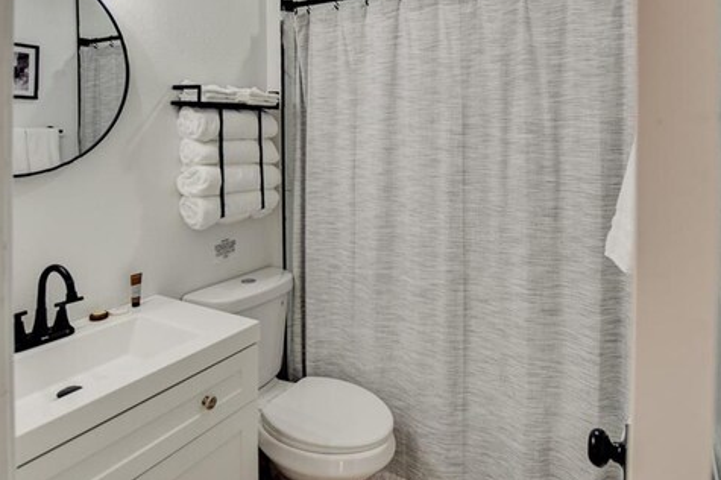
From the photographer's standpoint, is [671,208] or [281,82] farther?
[281,82]

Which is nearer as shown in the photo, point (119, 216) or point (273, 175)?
point (119, 216)

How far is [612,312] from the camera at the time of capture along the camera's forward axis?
1668mm

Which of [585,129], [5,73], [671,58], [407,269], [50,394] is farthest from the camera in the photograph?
[407,269]

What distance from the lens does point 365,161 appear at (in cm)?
200

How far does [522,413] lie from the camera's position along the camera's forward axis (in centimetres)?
182

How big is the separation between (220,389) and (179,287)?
1.94ft

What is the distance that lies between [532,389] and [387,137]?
39.3 inches

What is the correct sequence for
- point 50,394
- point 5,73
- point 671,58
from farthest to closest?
point 50,394, point 5,73, point 671,58

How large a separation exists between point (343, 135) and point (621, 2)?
97cm

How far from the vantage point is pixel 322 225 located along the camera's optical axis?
2.12 metres

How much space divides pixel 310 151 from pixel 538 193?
0.87 m

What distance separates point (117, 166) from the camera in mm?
1650

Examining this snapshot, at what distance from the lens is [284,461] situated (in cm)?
166

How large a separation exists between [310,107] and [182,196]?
1.99ft

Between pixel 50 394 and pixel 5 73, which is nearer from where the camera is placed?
pixel 5 73

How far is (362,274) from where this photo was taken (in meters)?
2.06

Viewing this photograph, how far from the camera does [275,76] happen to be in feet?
7.08

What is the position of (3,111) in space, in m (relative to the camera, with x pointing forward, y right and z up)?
(0.39, -0.27, 0.10)

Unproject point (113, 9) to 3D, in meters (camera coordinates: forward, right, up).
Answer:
(1.60, -0.75, 0.69)

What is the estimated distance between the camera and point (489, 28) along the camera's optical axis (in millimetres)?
1761

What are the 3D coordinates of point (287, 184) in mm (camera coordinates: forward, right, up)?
(2234, -307, 230)

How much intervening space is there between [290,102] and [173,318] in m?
1.02
